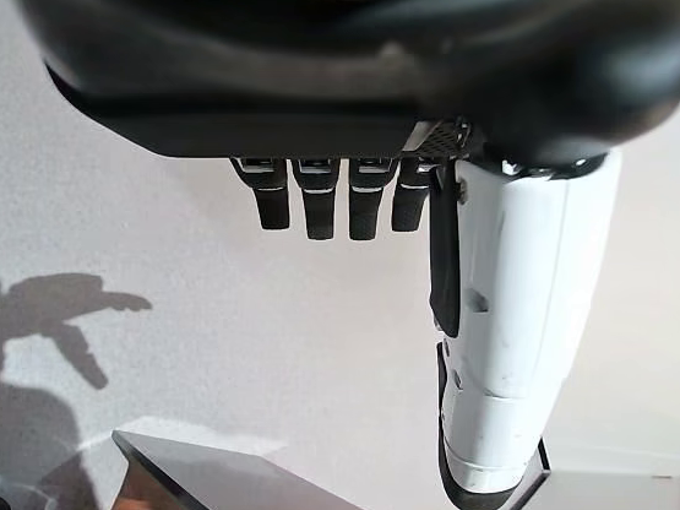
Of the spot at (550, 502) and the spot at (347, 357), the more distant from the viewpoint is the spot at (550, 502).
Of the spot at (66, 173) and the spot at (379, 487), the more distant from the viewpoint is the spot at (379, 487).
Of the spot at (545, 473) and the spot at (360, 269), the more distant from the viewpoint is the spot at (545, 473).
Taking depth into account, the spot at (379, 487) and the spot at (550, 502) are 0.77 m apart.
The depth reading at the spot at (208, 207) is 0.83 m.
